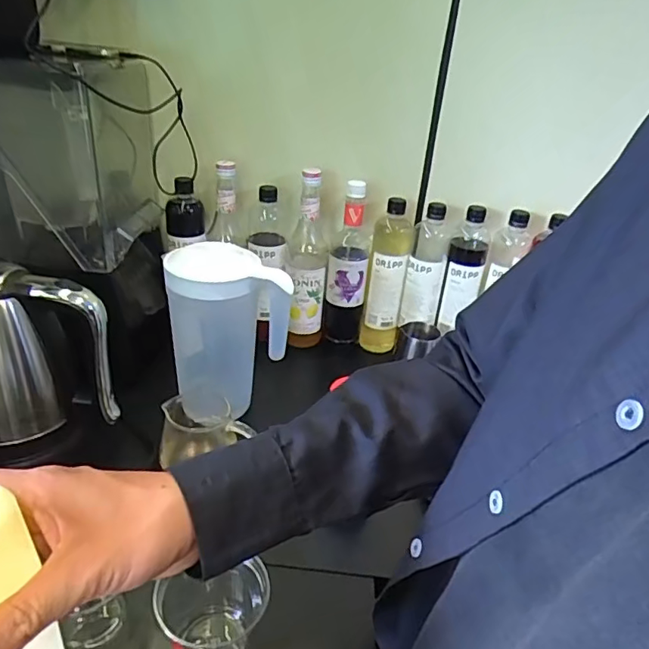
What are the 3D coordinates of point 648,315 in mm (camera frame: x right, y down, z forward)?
(128, -3, 210)

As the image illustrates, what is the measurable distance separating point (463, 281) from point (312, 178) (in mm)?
308

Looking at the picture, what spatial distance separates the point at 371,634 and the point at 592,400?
1.347 ft

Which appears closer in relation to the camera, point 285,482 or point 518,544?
point 518,544

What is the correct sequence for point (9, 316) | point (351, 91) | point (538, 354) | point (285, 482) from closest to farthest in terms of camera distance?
point (538, 354) → point (285, 482) → point (9, 316) → point (351, 91)

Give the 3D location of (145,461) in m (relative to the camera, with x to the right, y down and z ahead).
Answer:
(-0.252, 0.193, 0.747)

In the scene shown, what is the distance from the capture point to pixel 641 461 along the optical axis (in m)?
0.193

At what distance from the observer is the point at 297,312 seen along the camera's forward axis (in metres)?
0.926

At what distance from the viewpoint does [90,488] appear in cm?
28.1

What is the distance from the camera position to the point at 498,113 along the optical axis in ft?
2.870

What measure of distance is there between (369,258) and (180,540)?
0.679m

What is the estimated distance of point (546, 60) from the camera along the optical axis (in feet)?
2.895

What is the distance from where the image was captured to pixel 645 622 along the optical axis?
175mm

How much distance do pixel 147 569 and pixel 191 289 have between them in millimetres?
411

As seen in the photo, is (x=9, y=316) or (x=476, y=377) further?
(x=9, y=316)

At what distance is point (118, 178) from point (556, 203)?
0.722m

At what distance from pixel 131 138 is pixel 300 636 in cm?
68.0

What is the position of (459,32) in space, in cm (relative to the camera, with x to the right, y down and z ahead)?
(19.9, -43.1, 78.4)

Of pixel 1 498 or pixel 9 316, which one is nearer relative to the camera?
pixel 1 498

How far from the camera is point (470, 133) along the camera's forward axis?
2.868ft

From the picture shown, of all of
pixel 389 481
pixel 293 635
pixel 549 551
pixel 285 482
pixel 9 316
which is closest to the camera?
pixel 549 551

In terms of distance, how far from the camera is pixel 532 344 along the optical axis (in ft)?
0.963

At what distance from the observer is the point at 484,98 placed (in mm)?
854
